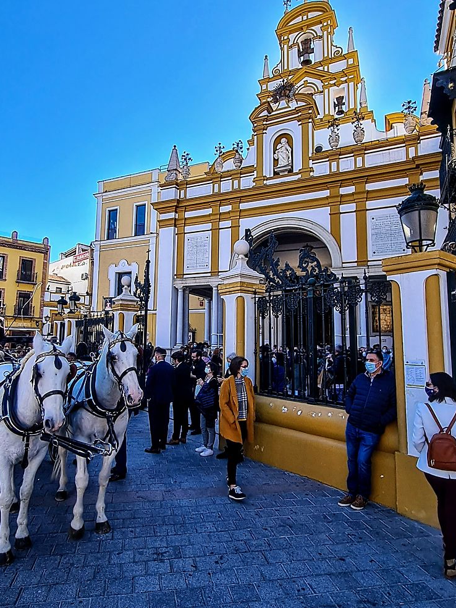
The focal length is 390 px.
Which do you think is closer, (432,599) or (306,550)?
(432,599)

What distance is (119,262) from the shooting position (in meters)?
27.1

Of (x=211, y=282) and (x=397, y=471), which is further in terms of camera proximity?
(x=211, y=282)

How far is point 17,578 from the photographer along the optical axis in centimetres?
324

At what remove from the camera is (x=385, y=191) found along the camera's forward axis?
55.0ft

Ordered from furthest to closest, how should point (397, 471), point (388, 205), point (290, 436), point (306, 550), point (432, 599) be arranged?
point (388, 205)
point (290, 436)
point (397, 471)
point (306, 550)
point (432, 599)

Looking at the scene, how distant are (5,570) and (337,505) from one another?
3.72 metres

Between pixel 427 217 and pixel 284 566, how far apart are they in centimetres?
425

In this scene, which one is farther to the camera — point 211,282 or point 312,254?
point 211,282

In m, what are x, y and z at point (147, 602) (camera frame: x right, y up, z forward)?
(-0.62, -2.31, 3.01)

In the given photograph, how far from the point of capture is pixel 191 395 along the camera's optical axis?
27.2 ft

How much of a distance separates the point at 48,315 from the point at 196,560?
19.0 meters

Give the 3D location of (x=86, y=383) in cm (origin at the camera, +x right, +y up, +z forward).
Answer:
(-166, -92, 450)

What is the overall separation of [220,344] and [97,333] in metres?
4.38

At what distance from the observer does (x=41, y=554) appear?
363 cm

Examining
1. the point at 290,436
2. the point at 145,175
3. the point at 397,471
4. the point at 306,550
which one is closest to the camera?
the point at 306,550

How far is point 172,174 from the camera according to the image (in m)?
21.0

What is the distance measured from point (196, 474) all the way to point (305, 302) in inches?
133

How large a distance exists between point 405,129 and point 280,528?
18063 millimetres

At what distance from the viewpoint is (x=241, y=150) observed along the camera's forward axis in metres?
20.5

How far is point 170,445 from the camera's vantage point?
804 cm

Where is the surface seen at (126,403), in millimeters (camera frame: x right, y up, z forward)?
(-1142, -1110, 4321)

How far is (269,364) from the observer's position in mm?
7458
